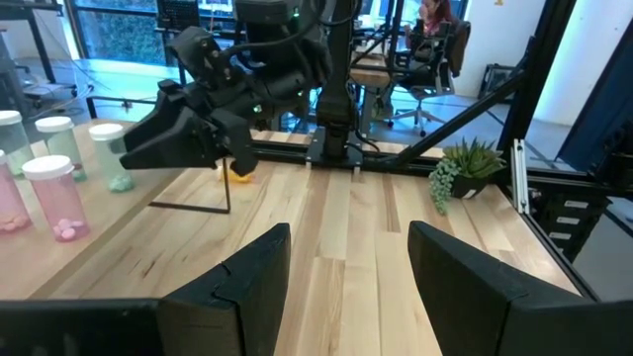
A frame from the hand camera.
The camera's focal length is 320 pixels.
- Suppose you trimmed away the left half of the picture. Would most of the ribbed white cap @ x=46, y=167 remain?
= no
- Measuring the ribbed white cap @ x=46, y=167's sideways offset from the gripper along the camera's right-to-left axis, is it positive or negative?
= positive
